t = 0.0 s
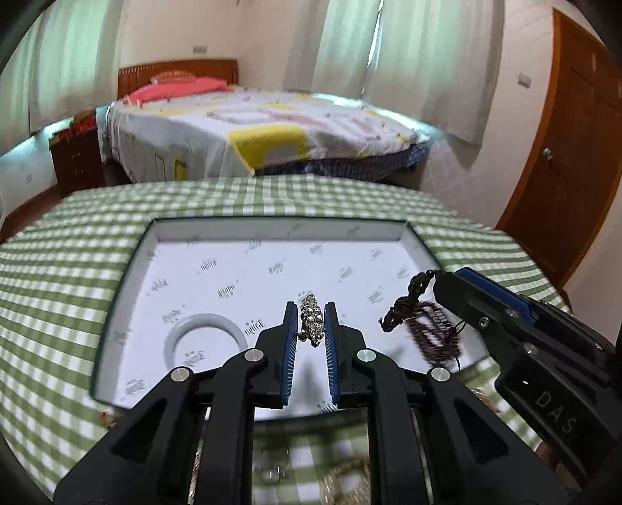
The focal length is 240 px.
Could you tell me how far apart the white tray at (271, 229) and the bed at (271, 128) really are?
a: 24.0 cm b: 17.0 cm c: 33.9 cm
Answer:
c
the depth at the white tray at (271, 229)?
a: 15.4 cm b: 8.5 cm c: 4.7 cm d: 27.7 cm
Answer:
d
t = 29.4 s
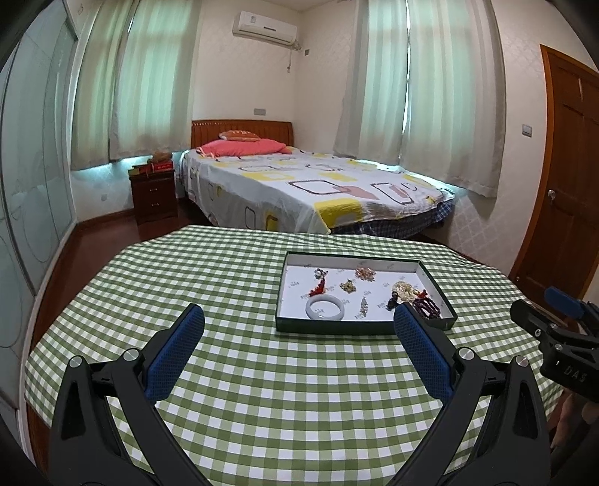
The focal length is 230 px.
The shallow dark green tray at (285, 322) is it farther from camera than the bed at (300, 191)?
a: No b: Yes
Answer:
a
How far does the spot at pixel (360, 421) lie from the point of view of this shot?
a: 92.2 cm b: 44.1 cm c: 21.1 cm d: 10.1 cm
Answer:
c
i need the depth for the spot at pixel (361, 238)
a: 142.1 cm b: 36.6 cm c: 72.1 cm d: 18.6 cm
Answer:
c
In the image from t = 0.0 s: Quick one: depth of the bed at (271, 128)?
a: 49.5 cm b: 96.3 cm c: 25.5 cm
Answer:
a
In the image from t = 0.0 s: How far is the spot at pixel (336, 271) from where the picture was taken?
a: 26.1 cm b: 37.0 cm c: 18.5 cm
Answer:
a
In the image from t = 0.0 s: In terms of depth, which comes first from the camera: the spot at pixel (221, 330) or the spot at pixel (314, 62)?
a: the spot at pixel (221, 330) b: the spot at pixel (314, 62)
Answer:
a
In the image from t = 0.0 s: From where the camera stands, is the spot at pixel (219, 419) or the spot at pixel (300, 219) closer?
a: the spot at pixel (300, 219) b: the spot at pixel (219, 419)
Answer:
b
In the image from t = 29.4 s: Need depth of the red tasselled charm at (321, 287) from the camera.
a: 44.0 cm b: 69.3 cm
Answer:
a
